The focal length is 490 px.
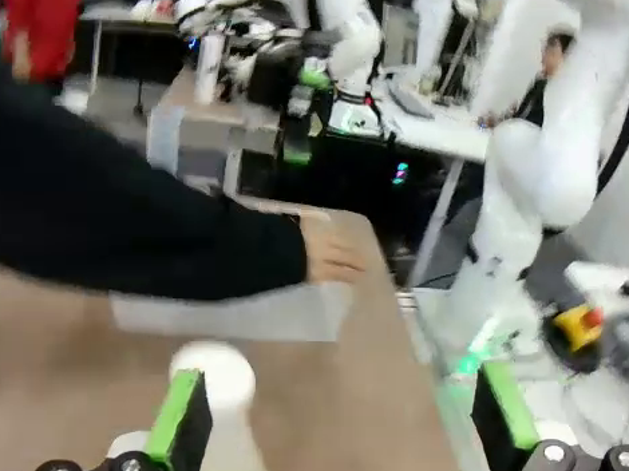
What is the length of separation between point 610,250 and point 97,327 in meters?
3.059

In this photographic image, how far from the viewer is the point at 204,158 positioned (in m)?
3.061

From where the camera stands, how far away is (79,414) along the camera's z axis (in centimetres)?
42.2

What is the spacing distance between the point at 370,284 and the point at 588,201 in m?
0.344

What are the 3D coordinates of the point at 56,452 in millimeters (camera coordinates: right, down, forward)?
(-244, 201, 377)

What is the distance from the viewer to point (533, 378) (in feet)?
2.557

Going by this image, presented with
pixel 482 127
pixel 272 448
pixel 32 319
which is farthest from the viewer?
pixel 482 127

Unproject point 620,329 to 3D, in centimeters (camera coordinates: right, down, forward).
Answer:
(64.2, 19.8, 86.6)

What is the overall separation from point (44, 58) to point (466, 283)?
1.952 meters

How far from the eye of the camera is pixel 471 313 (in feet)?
2.587

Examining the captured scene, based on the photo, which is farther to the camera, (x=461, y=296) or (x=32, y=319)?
(x=461, y=296)

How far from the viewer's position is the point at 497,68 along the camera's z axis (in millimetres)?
4223

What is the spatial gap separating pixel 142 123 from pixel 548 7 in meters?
3.409

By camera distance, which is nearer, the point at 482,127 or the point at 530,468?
the point at 530,468

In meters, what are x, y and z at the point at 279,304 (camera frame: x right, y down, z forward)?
(-0.040, 0.077, 0.538)

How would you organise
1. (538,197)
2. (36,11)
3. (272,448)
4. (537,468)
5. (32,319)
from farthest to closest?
1. (36,11)
2. (538,197)
3. (32,319)
4. (272,448)
5. (537,468)

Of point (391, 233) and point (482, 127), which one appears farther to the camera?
point (391, 233)

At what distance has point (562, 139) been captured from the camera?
0.599 m

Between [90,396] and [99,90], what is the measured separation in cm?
417.0

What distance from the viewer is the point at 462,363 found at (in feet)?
2.572

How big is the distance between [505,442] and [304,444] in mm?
383

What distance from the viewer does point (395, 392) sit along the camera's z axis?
1.738 ft

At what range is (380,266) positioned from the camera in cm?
75.9
